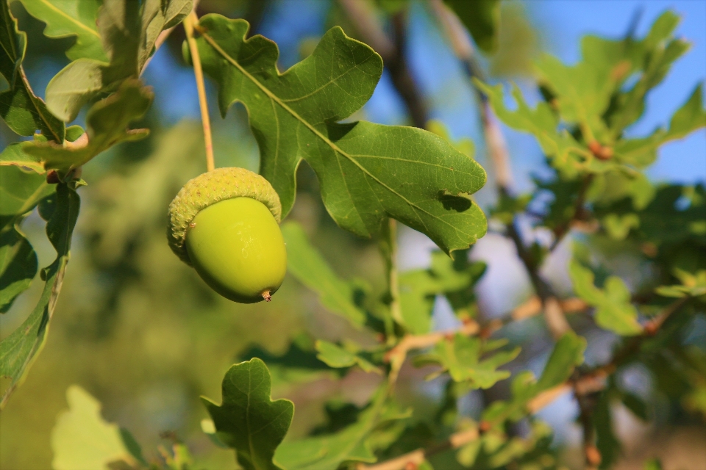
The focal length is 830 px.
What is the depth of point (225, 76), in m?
0.173
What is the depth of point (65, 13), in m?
0.166
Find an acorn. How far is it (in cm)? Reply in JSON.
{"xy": [230, 233], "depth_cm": 15.9}
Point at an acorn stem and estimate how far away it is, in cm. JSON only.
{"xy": [199, 88], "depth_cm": 16.3}
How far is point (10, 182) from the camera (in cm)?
16.6
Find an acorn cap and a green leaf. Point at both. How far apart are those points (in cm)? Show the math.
Acorn cap: at (214, 194), depth ~ 16.7 cm
Green leaf: at (343, 149), depth ~ 16.9 cm
Offset in the image plane ~ 2.7 cm
Depth offset = 16.9 - 16.7 = 0.2 cm
Total distance = sqrt(offset in the image plane**2 + depth offset**2) = sqrt(2.7**2 + 0.2**2) = 2.7 cm
